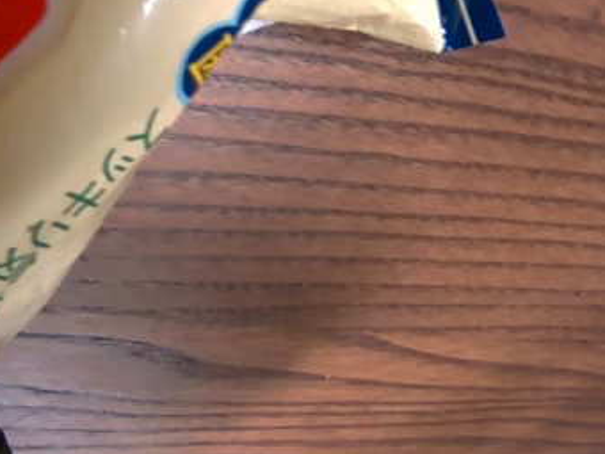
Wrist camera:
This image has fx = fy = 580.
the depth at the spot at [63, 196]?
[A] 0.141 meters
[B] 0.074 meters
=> B
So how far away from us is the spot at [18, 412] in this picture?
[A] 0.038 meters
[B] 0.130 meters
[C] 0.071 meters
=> B
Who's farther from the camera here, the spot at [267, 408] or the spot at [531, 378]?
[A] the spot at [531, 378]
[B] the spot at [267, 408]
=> A
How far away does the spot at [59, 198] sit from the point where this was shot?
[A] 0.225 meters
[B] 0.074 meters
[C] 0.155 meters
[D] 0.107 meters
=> B
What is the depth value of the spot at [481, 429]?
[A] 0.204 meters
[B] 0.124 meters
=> A
